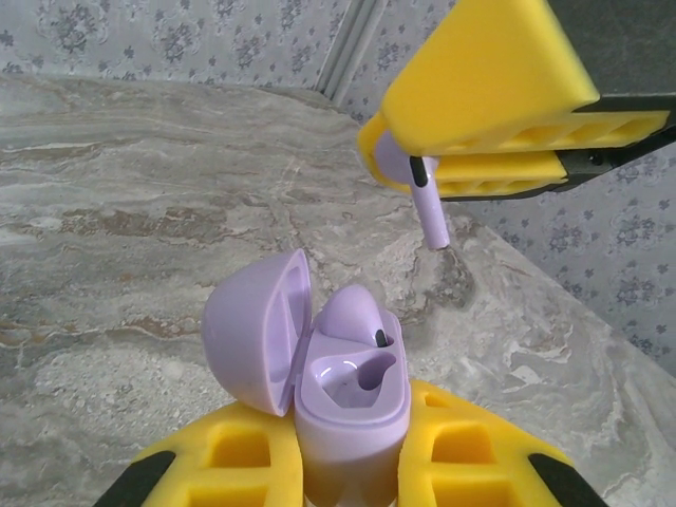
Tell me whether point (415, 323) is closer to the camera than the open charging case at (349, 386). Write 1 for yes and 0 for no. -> 0
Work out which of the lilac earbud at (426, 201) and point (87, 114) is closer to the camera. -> the lilac earbud at (426, 201)
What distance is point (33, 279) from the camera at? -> 23.9 centimeters
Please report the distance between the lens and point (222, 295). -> 7.2 centimeters
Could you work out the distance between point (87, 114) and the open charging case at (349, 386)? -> 40.9 centimeters
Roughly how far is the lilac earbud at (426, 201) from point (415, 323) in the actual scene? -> 27.9 centimeters
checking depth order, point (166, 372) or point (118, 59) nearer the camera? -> point (166, 372)
